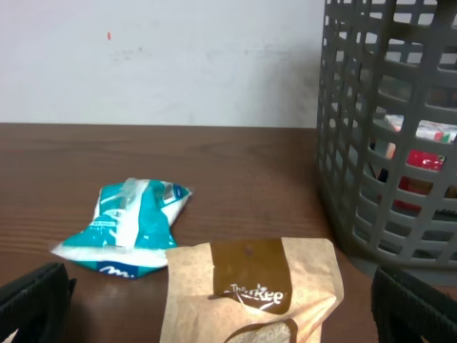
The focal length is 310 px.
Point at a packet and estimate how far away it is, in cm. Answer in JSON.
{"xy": [255, 290], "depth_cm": 26.0}
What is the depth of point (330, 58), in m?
0.327
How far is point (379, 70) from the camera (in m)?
0.212
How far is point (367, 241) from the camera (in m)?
0.279
